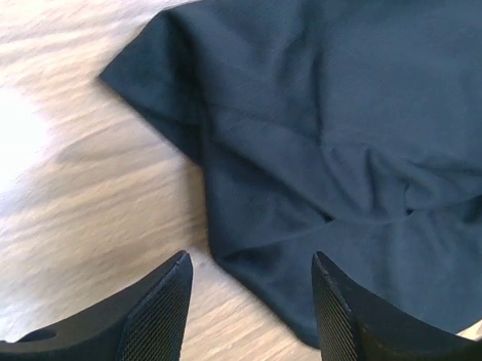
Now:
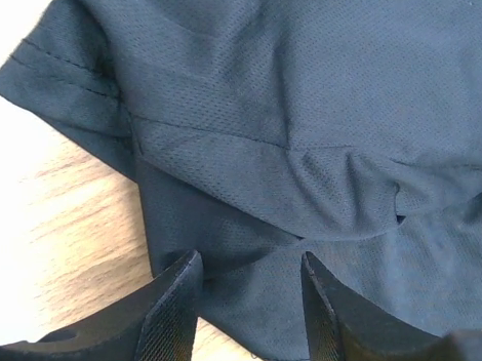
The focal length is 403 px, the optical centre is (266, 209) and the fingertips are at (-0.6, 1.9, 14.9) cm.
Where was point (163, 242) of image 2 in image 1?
[219, 213]
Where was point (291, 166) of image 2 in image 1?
[322, 157]
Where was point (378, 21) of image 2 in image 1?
[395, 46]
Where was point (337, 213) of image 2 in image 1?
[358, 199]
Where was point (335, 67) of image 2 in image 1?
[359, 80]
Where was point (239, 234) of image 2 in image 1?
[278, 212]
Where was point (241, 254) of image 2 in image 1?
[276, 230]
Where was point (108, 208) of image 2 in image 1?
[171, 184]
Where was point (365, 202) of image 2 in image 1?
[380, 193]
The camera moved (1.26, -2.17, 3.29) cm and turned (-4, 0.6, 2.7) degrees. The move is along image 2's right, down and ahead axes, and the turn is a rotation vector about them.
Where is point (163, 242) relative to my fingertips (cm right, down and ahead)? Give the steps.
Same point in image 1: (219, 213)
Lens distortion: small
With the camera's turn undone = (219, 213) rotated by (4, -0.6, -2.7) degrees = (214, 187)
Disparity in y = 187 - 242 = -55 px
Pixels from centre = 187 - 209 = -22 px
Depth = (focal length * move down - pixels from centre * move ahead) / disparity = (403 * (-2.17) - (-22) * 3.29) / (-55) = (-874.51 - (-72.38)) / (-55) = -802.13 / (-55) = 14.6 cm
Right of the camera = (x - centre x) * depth / focal length = (163 - 266) * 14.6 / 403 = -3.7 cm
Down from the camera = (y - centre y) * depth / focal length = (242 - 209) * 14.6 / 403 = 1.2 cm
Offset = (right, down, depth) - fingertips = (-3.7, 1.2, 14.6) - (-0.6, 1.9, 14.9) = (-3.1, -0.7, -0.3) cm
Between the fingers? maybe
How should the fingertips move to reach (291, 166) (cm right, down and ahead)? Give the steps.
Same point in image 1: (322, 157)
Lens distortion: small
With the camera's turn undone = (322, 157) rotated by (4, -0.6, -2.7) degrees = (315, 126)
Disparity in y = 126 - 166 = -40 px
Pixels from centre = 126 - 209 = -83 px
Depth = (focal length * move down - pixels from centre * move ahead) / disparity = (403 * (-2.17) - (-83) * 3.29) / (-40) = (-874.51 - (-273.07)) / (-40) = -601.44 / (-40) = 15.0 cm
Right of the camera = (x - centre x) * depth / focal length = (291 - 266) * 15.0 / 403 = 0.9 cm
Down from the camera = (y - centre y) * depth / focal length = (166 - 209) * 15.0 / 403 = -1.6 cm
Offset = (right, down, depth) - fingertips = (0.9, -1.6, 15.0) - (-0.6, 1.9, 14.9) = (1.5, -3.5, 0.1) cm
Between the fingers? no
